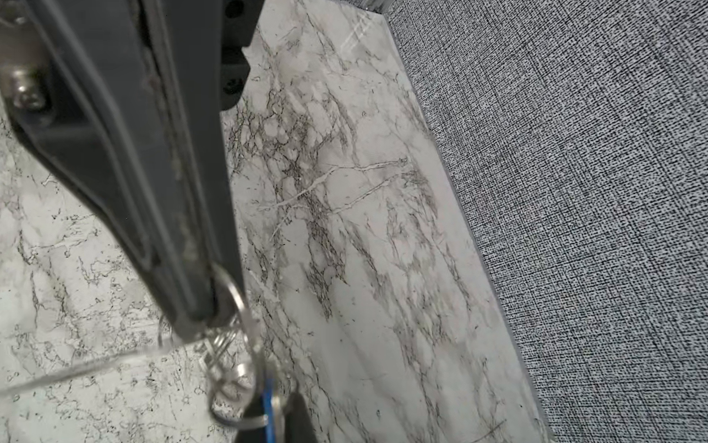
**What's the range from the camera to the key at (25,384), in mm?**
262

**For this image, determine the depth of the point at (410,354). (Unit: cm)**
51.2

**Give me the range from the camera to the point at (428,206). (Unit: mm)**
645

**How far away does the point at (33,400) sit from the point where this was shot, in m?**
0.262

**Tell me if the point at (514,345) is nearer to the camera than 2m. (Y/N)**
Y

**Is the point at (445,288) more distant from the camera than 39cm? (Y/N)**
Y

